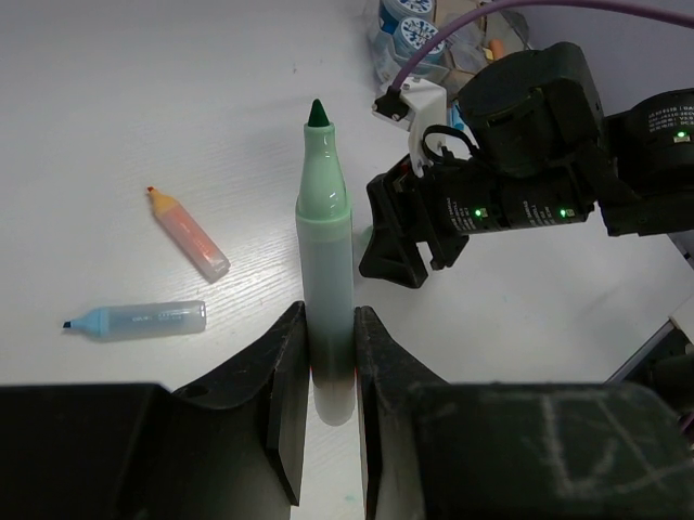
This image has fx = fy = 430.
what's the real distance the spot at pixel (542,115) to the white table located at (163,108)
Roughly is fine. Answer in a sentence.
The straight-line distance between the spot at pixel (542,115) and the white table located at (163,108) is 36 centimeters.
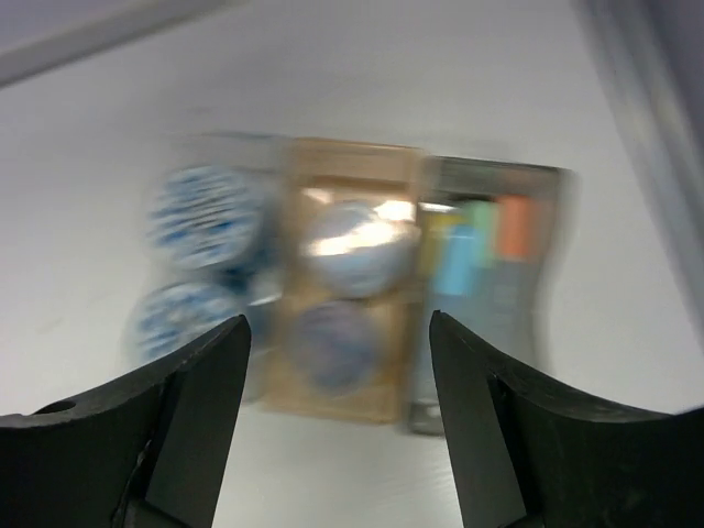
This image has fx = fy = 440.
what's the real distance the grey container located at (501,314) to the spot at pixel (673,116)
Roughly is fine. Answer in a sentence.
The straight-line distance between the grey container located at (501,314) and the spot at pixel (673,116) is 21 centimeters.
